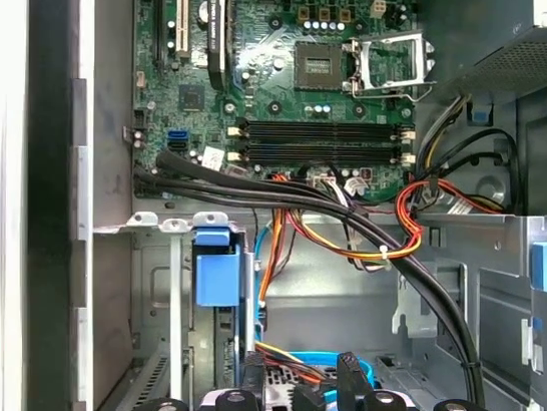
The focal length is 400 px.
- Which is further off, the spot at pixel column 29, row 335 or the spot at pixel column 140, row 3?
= spot at pixel column 140, row 3
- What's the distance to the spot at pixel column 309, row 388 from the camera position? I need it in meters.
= 0.171
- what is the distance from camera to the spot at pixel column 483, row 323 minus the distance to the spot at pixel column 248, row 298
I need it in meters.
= 0.036
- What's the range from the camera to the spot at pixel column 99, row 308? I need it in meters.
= 0.264
